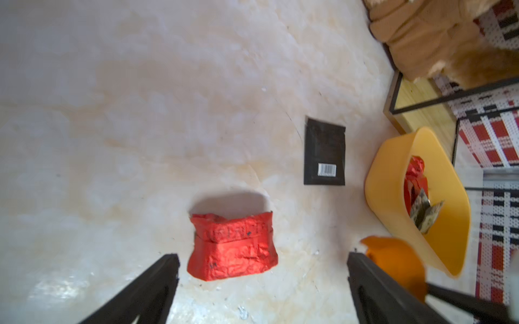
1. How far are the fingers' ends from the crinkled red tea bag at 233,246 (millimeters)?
approximately 88 millimeters
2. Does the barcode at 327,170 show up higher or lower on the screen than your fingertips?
higher
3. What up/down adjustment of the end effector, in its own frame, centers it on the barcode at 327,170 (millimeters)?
down 47 millimeters
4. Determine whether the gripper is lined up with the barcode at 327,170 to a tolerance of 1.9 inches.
no
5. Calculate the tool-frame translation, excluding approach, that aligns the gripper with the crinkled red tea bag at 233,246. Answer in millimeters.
left 27 millimeters and down 60 millimeters
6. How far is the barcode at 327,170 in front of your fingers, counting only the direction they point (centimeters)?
approximately 17.4 centimeters
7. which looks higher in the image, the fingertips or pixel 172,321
the fingertips
